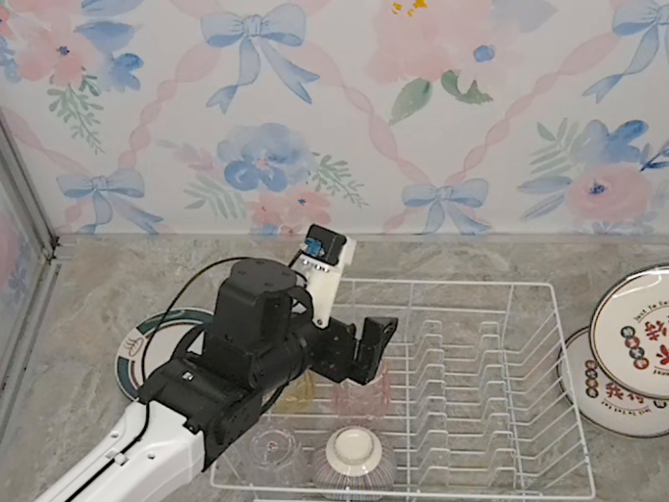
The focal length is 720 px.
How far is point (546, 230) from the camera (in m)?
1.260
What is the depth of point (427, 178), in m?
1.180
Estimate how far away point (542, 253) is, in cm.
121.7
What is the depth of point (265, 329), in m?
0.598
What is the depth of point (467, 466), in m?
0.969
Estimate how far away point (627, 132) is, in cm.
110.7
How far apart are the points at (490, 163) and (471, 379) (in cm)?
35.1
